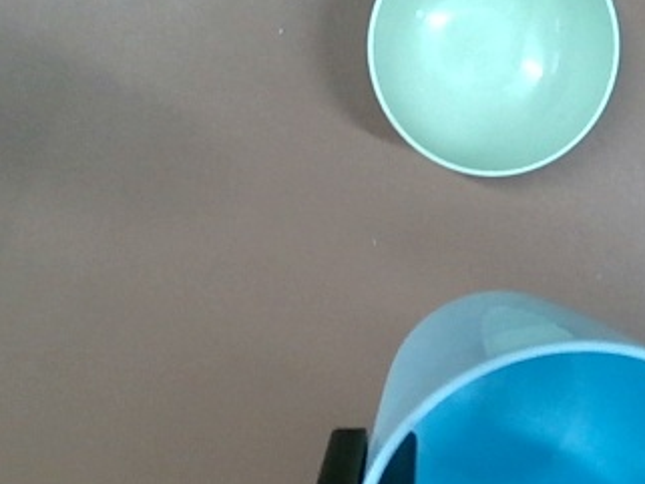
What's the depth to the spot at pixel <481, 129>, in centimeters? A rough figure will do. About 44 centimeters
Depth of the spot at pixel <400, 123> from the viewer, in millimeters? About 413 millimeters
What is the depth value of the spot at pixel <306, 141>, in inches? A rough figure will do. About 18 inches
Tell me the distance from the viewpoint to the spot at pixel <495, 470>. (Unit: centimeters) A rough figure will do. About 20 centimeters
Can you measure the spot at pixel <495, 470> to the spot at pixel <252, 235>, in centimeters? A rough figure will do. About 29 centimeters
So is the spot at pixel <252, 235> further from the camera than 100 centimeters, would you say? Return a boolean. False
